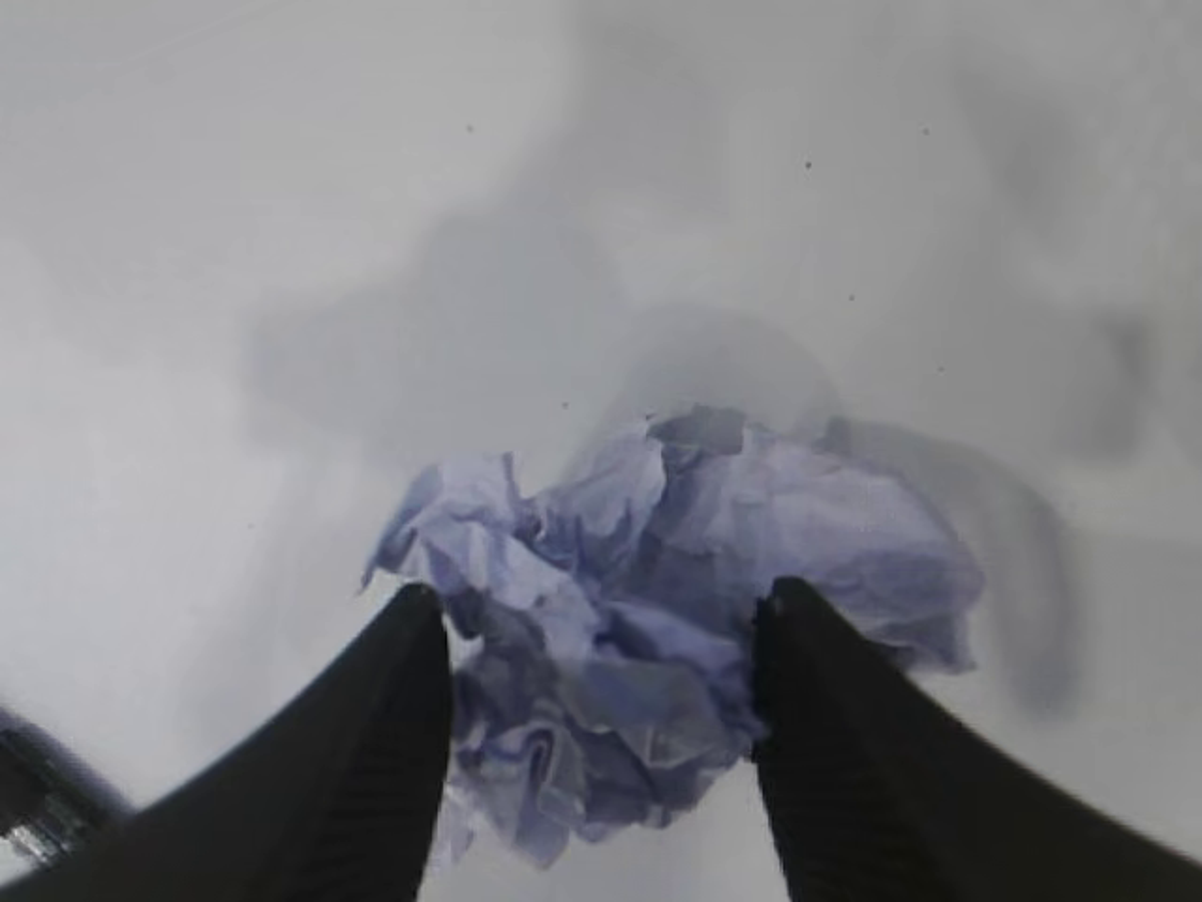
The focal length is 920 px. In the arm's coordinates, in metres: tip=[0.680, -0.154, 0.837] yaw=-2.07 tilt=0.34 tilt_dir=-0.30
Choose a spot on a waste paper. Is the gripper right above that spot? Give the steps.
Waste paper: pixel (665, 611)
Spot straight below the gripper: (596, 609)
Error right in the image: about 0.009 m
Error up in the image: about 0.003 m
Image right, in the arm's axes = (cos(yaw), sin(yaw)) = (cos(-2.07), sin(-2.07)) = (-0.479, -0.878)
Image up, in the arm's axes = (-sin(yaw), cos(yaw)) = (0.878, -0.479)
Move = error right * image right + error up * image up = 0.009 * (-0.479, -0.878) + 0.003 * (0.878, -0.479) = (-0.002, -0.009) m
New position = tip + move = (0.680, -0.154) + (-0.002, -0.009) = (0.678, -0.163) m
Distance to move = sqrt((-0.002)^2 + (-0.009)^2) = 0.009 m
Lined up (within 0.02 m)? 0.009 < 0.02, so yes
